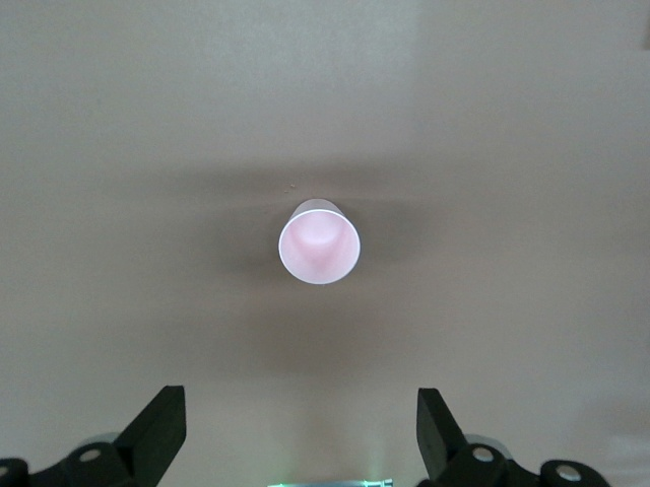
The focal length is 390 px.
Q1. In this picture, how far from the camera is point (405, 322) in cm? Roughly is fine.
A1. 51 cm

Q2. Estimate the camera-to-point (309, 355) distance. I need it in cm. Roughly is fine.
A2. 52 cm

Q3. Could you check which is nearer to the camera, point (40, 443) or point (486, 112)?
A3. point (486, 112)

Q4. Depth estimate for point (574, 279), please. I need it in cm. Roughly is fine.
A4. 50 cm

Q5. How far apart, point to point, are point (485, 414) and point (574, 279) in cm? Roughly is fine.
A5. 23 cm

